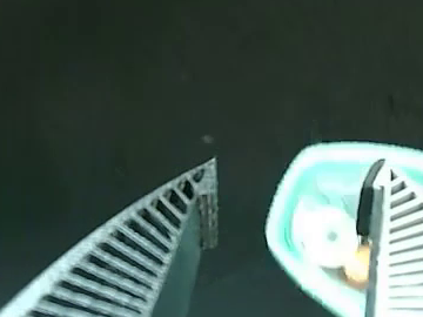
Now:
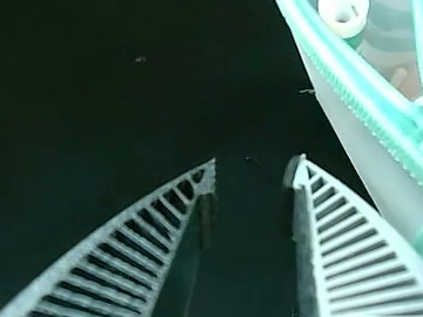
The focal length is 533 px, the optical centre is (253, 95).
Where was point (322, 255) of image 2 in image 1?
on the gripper
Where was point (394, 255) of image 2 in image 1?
on the gripper
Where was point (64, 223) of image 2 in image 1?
hidden
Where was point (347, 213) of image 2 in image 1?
on the gripper
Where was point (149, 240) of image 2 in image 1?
on the gripper
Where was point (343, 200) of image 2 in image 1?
on the gripper
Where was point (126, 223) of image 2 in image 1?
on the gripper
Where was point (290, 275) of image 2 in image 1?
out of view
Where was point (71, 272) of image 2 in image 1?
on the gripper
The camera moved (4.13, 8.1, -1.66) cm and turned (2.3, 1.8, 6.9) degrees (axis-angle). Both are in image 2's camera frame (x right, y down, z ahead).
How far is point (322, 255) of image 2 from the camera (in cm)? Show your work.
Match in image 1: it moves with the camera, so can't triangulate
Estimated depth ≈ 9.9 cm
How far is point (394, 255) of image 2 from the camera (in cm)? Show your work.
Match in image 1: it moves with the camera, so can't triangulate
Estimated depth ≈ 9.8 cm
